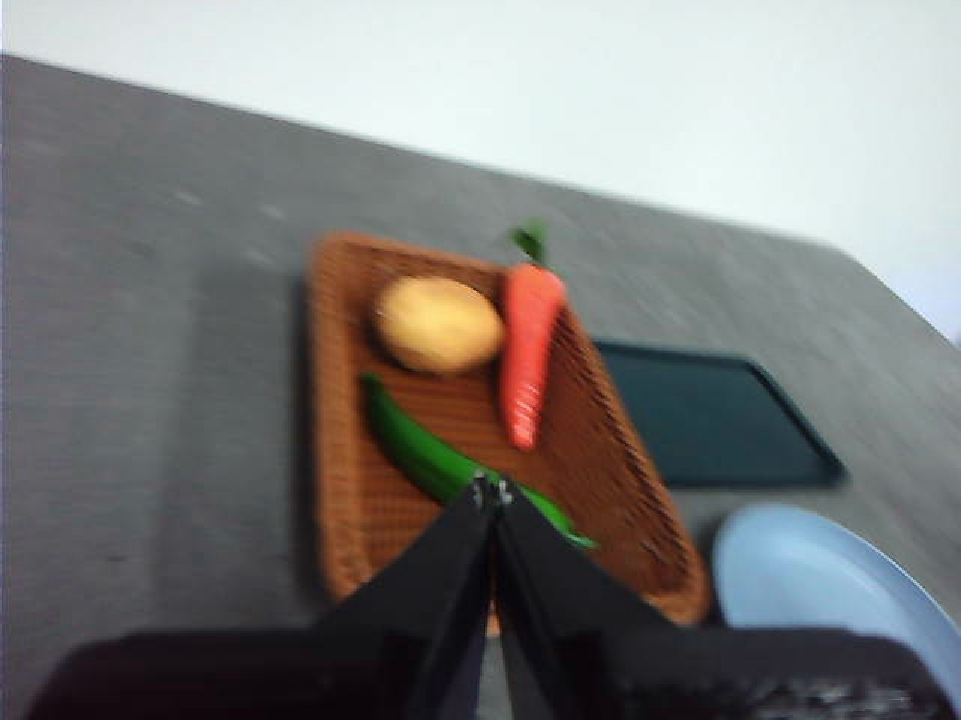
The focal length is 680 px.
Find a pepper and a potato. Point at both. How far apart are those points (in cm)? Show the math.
Pepper: pixel (428, 455), depth ~ 37.5 cm
Potato: pixel (439, 323), depth ~ 42.6 cm
Difference in the image plane ~ 7.6 cm
Depth difference = 42.6 - 37.5 = 5.1 cm
Distance = sqrt(difference in the image plane**2 + depth difference**2) = sqrt(7.6**2 + 5.1**2) = 9.2 cm
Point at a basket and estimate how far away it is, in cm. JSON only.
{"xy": [338, 497], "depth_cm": 29.6}
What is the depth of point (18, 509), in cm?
30.4
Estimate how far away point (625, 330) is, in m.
0.645
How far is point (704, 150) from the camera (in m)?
0.913
